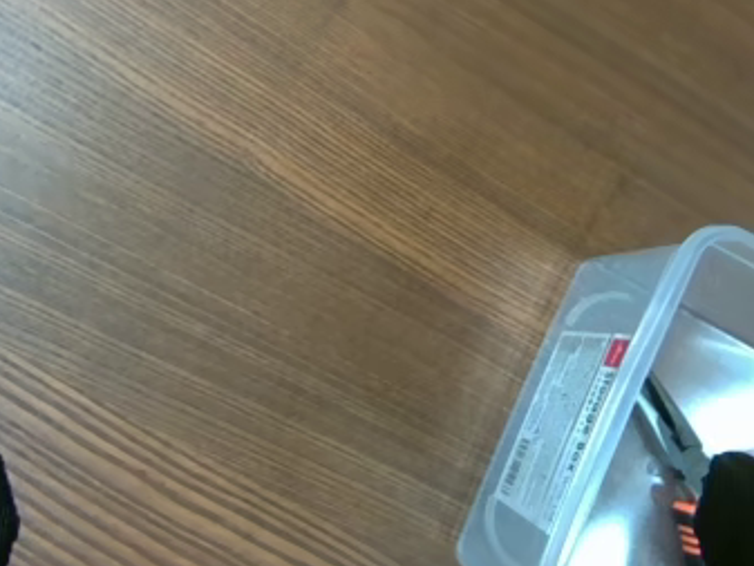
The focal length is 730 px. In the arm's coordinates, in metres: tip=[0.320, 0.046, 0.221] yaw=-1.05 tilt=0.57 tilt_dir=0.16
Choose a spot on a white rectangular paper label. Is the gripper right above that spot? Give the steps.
White rectangular paper label: pixel (587, 359)
Spot straight below the gripper: (242, 343)
Gap right in the picture ≈ 0.138 m
Gap up in the picture ≈ -0.004 m
Picture right, in the arm's axes = (cos(yaw), sin(yaw)) = (cos(-1.05), sin(-1.05)) = (0.498, -0.867)
Picture up, in the arm's axes = (-sin(yaw), cos(yaw)) = (0.867, 0.498)
Move = gap right × picture right + gap up × picture up = 0.138 × (0.498, -0.867) + (-0.004) × (0.867, 0.498) = (0.065, -0.122) m
New position = tip + move = (0.320, 0.046) + (0.065, -0.122) = (0.385, -0.076) m
Distance to move = √(0.065² + (-0.122)²) = 0.138 m
Lined up (within 0.02 m)? 0.138 ≥ 0.02, so no
